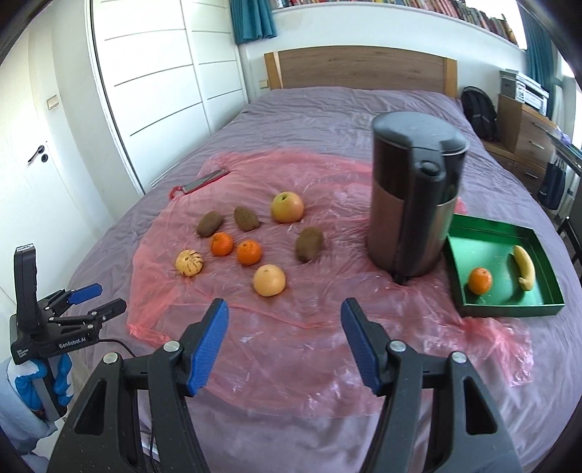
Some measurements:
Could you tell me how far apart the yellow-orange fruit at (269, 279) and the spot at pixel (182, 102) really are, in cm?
133.3 centimeters
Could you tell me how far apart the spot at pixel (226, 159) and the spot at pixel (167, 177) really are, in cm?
25.3 centimeters
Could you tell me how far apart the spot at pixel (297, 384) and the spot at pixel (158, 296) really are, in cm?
28.6 centimeters
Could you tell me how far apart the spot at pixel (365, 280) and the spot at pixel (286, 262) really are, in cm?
13.7 centimeters
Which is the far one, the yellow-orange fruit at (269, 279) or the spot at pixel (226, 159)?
the spot at pixel (226, 159)
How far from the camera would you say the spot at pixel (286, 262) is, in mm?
389 millimeters
